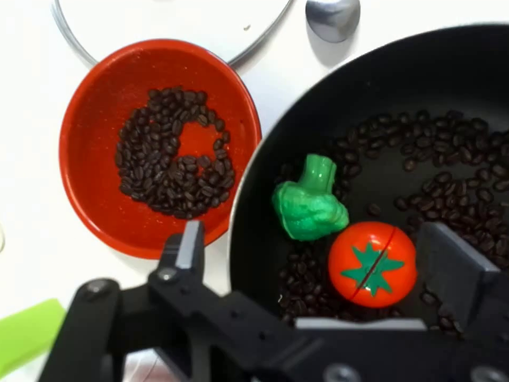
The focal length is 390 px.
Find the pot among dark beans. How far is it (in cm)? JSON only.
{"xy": [447, 199], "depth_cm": 29.1}
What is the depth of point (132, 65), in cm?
30.6
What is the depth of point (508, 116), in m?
0.278
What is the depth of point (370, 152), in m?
0.302
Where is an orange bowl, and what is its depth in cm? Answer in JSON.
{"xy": [87, 138], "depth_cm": 32.6}
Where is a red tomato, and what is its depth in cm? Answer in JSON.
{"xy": [372, 265], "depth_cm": 24.9}
